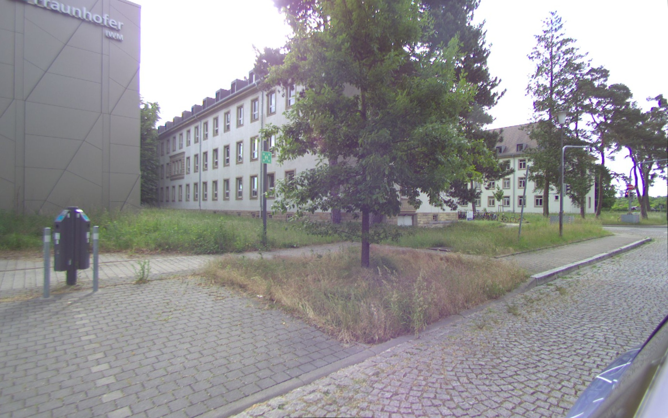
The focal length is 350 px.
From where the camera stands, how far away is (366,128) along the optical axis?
6762mm

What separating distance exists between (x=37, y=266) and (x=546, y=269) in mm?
11337

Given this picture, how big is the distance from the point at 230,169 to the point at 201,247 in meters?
26.2

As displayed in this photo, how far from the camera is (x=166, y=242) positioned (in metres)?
10.4

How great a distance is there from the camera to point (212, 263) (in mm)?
7524

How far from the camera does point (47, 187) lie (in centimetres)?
1357

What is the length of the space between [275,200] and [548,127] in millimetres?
43774

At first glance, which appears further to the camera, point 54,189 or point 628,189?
point 628,189

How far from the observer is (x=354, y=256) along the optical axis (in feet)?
27.9

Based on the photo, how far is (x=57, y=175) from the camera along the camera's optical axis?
13.8 meters

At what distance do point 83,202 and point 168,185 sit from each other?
39.2 metres

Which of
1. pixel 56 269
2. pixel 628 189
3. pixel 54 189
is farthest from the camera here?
pixel 628 189

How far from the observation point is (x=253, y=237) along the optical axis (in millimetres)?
11707

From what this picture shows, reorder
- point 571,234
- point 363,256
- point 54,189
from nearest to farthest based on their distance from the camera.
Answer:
point 363,256, point 54,189, point 571,234

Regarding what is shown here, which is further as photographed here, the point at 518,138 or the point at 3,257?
the point at 518,138

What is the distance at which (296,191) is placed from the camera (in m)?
7.38

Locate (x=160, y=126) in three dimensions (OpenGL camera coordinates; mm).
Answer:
(-28219, 12643, -57825)

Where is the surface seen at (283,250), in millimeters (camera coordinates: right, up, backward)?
(-1490, -1394, -11097)

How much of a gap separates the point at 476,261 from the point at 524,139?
73.2 meters

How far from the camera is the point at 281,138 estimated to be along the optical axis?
786 centimetres

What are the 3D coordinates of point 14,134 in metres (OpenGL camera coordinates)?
(-11.78, 2.54, -12.90)

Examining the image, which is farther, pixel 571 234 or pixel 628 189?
pixel 628 189

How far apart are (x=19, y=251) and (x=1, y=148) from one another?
20.1 feet
